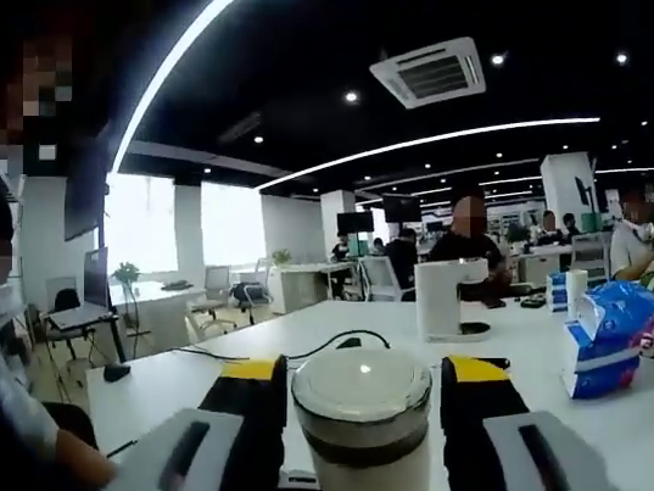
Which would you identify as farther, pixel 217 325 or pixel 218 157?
pixel 218 157

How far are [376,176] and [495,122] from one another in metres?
3.044

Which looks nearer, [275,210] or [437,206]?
[437,206]

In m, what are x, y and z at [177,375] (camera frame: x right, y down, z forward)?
(-0.389, 0.323, 0.507)

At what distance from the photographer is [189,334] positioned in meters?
2.488

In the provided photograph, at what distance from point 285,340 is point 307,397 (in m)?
0.756

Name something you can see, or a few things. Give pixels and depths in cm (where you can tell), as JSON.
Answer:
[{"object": "white appliance", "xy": [447, 300], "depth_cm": 61.6}, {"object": "black cable", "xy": [323, 346]}, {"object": "cup lid", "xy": [362, 401], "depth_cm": 8.0}]

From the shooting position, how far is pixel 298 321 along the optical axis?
1.035 metres

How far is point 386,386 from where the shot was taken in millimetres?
87

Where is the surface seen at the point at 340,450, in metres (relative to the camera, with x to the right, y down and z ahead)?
(0.002, 0.079, 0.076)

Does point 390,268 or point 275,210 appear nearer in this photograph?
point 390,268

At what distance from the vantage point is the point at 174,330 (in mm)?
2390

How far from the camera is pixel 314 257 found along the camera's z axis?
6.380 m

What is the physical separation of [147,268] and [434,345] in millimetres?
4887

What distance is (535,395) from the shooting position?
26.2 centimetres

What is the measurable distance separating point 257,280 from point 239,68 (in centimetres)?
267.4

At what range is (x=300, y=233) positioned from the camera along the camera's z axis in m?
6.317

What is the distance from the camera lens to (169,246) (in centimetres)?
433.6
